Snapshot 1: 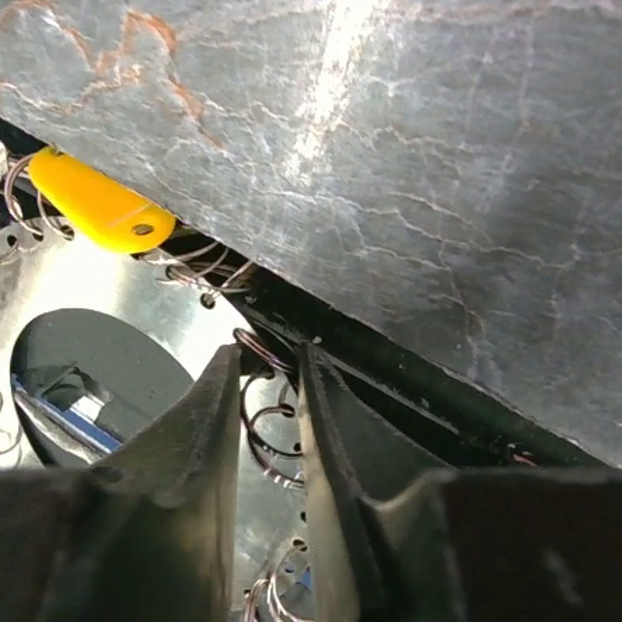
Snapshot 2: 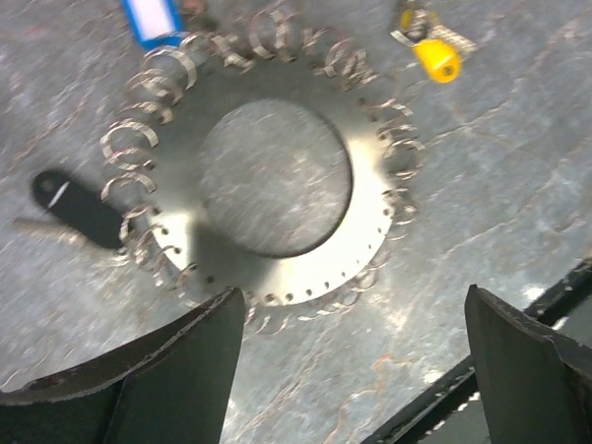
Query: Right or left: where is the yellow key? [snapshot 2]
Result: Right.
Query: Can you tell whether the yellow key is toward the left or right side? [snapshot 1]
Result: Left.
